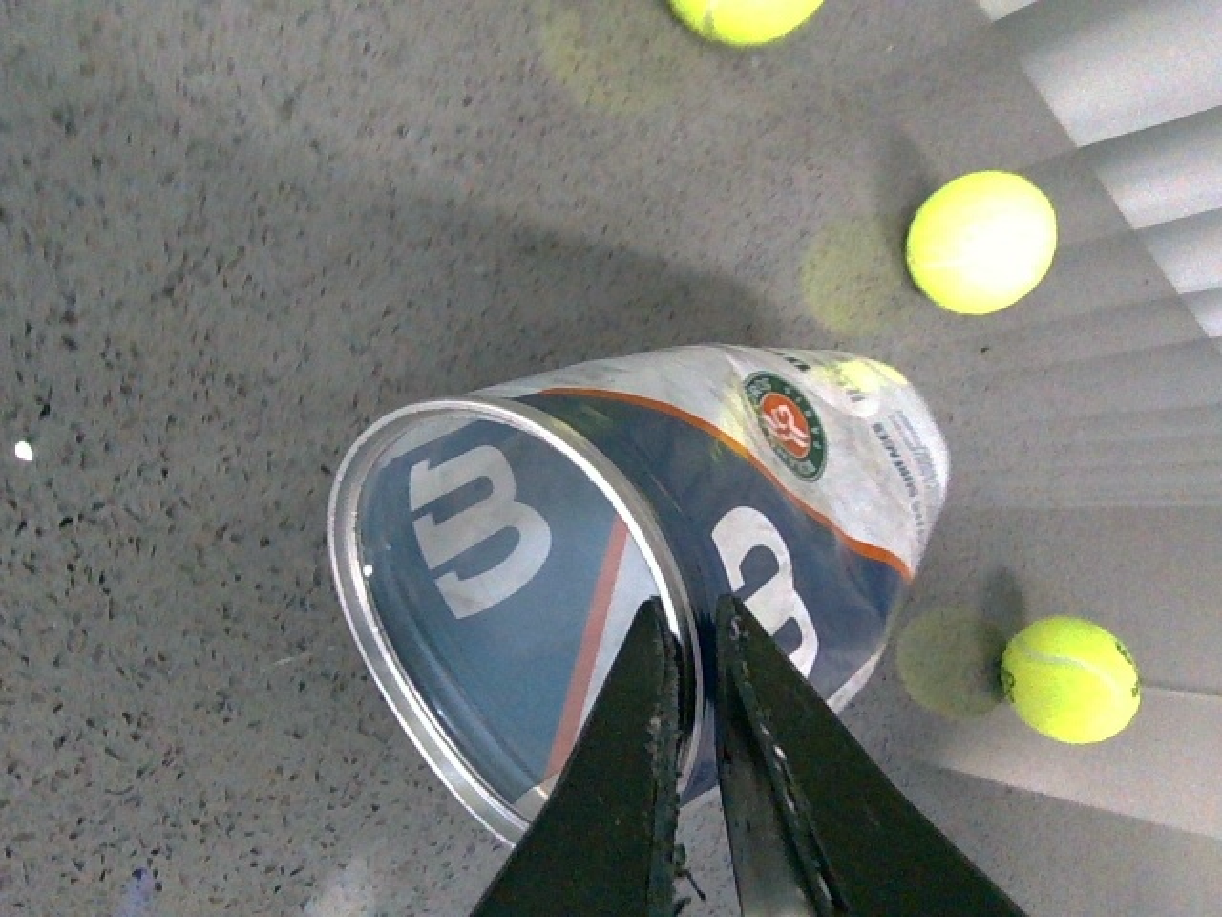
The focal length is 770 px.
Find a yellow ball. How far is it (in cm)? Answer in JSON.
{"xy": [982, 237], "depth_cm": 35.1}
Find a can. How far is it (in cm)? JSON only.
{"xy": [506, 520], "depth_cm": 15.1}
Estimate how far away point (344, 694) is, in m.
0.181
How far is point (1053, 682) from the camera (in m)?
0.403
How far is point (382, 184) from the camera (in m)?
0.196
